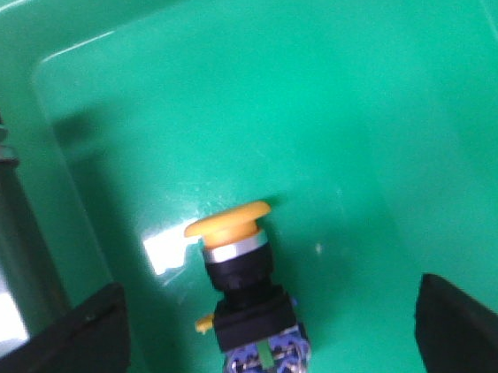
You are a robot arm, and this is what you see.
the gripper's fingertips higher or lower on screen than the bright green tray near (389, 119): lower
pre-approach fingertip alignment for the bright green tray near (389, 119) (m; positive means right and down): (0.057, -0.029)
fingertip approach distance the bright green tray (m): 0.122
